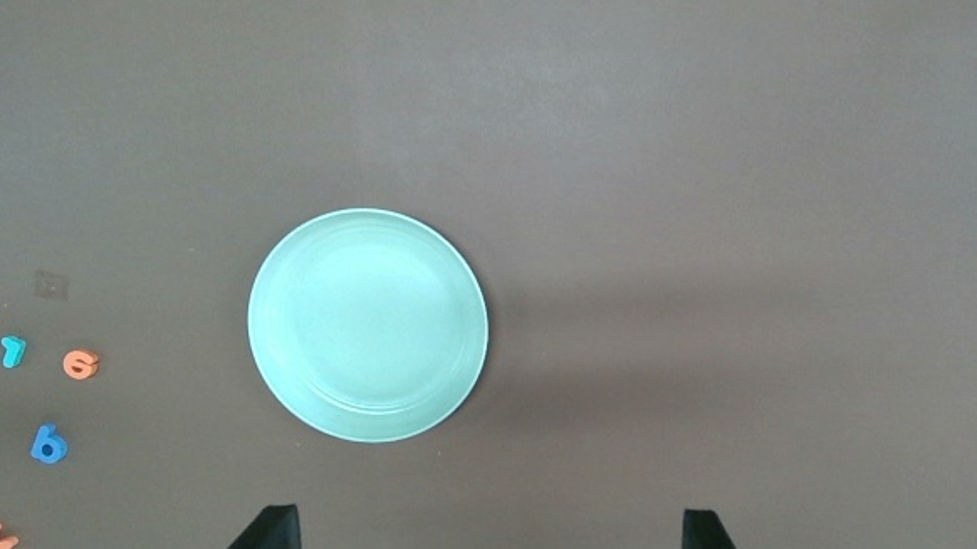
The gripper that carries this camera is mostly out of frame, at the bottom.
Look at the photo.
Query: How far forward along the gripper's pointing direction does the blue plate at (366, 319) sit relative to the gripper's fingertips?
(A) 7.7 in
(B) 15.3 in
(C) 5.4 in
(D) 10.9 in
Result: B
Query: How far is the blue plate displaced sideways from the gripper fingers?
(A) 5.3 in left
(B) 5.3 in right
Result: A
